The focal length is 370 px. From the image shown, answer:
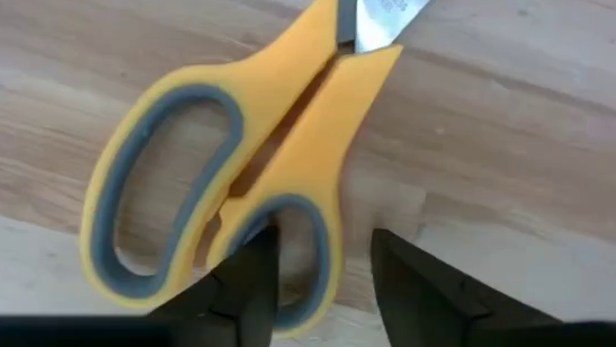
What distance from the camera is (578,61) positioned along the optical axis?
84mm

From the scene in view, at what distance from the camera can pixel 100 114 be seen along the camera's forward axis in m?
0.083

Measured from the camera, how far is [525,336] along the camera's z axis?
46mm

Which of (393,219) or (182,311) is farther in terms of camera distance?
(393,219)

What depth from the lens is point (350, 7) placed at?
78 millimetres

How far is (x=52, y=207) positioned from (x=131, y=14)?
0.166 feet

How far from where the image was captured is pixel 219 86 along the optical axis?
7.8 centimetres

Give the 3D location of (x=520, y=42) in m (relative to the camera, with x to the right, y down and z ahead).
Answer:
(0.047, -0.029, 0.082)

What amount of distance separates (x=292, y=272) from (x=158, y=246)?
0.115 ft

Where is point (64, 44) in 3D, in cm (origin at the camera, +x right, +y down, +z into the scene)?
(-5.4, -2.9, 7.8)

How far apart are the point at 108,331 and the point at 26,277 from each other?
0.270ft

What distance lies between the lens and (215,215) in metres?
0.086

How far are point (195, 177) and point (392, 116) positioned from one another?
4.8cm

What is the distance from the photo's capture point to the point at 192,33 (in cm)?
7.9

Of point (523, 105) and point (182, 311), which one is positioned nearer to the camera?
point (182, 311)

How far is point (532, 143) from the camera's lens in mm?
89
